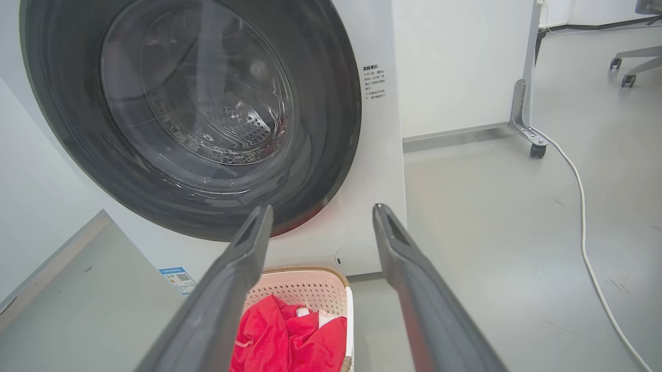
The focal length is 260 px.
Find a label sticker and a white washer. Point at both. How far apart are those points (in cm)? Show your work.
Label sticker: at (373, 78), depth ≈ 37.2 cm
White washer: at (164, 75), depth ≈ 39.9 cm
Offset across the image ≈ 32.8 cm
Depth offset = 39.9 − 37.2 = 2.7 cm
Distance = √(offset across the image² + depth offset²) = √(32.8² + 2.7²) = 32.9 cm
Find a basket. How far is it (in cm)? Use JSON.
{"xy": [313, 285], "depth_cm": 52.5}
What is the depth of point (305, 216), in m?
0.473
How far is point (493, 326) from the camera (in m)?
0.484
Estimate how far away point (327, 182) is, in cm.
43.6
